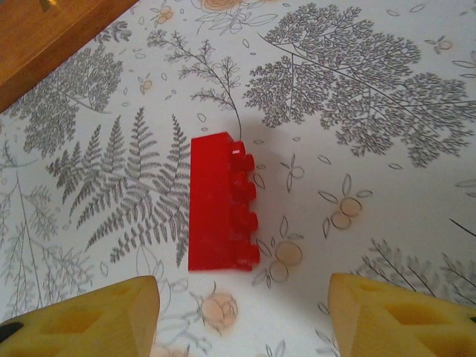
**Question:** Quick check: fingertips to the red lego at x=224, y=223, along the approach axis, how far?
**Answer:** 1.4 in

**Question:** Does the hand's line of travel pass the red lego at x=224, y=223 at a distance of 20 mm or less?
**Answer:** Yes

